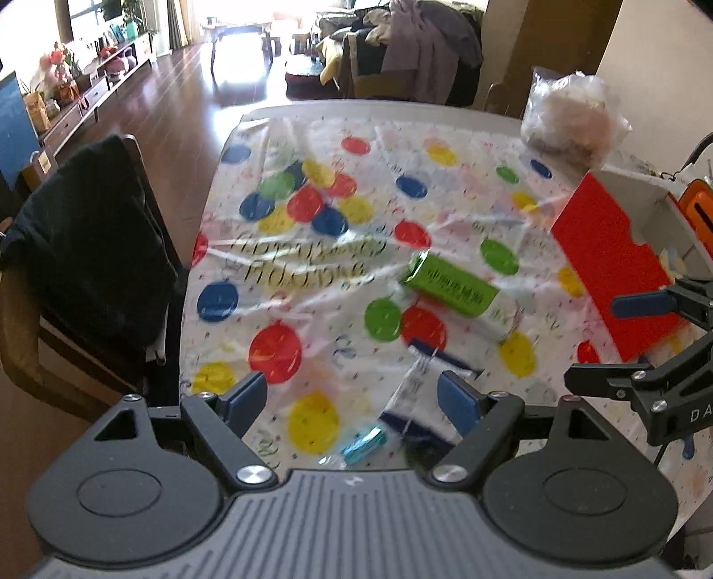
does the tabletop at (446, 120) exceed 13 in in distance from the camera yes
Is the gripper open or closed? It's open.
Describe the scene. A black gripper is over a table with a colourful balloon-patterned cover, where a green and white box, a small teal item and a white and dark blue item lie. A red box and a clear plastic bag are on the right, and a wooden chair with dark cloth over it is on the left. Behind the table is a room with a dark wooden floor, a low shelf unit and bright light coming in.
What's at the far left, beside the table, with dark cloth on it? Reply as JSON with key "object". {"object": "chair"}
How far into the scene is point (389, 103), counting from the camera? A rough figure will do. around 22 in
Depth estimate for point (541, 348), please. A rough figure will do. around 11 in
